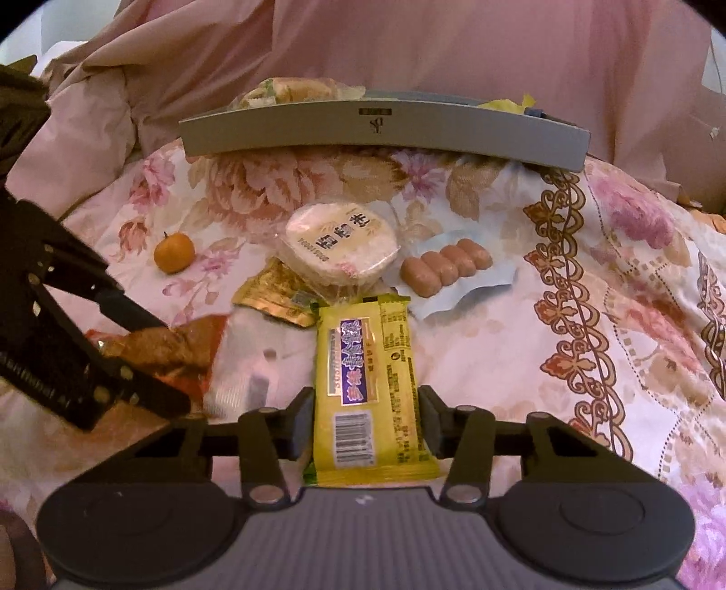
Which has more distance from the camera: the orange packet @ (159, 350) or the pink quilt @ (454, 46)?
the pink quilt
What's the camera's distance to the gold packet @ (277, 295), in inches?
8.5 inches
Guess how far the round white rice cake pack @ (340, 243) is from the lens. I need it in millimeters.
203 millimeters
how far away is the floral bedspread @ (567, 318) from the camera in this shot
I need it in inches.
7.7 inches
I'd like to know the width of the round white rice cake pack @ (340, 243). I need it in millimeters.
74 millimeters
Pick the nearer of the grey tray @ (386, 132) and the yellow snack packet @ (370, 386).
the yellow snack packet
